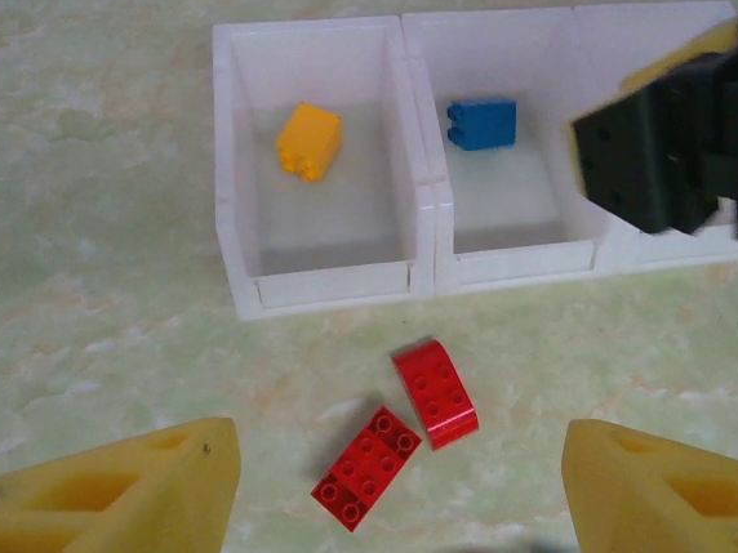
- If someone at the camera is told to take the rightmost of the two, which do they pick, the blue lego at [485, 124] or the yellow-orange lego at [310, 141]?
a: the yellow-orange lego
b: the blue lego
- b
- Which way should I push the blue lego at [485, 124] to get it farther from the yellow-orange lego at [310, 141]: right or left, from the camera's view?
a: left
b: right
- b
